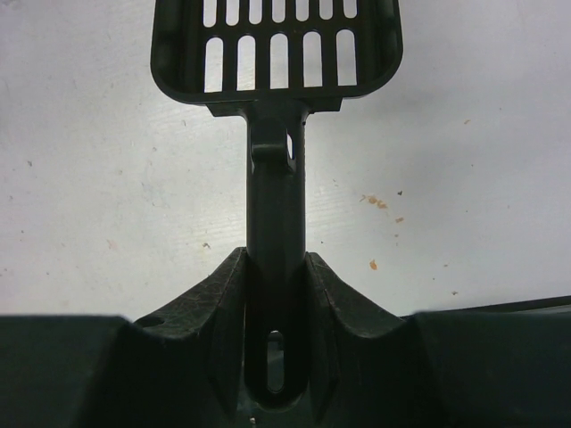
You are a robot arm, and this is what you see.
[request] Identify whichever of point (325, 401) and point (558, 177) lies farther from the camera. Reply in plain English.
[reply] That would be point (558, 177).
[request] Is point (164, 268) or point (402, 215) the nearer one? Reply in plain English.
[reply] Looks like point (402, 215).
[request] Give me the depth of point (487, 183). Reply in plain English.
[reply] Maybe 29.0 cm.
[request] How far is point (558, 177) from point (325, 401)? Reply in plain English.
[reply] I get 30.4 cm.
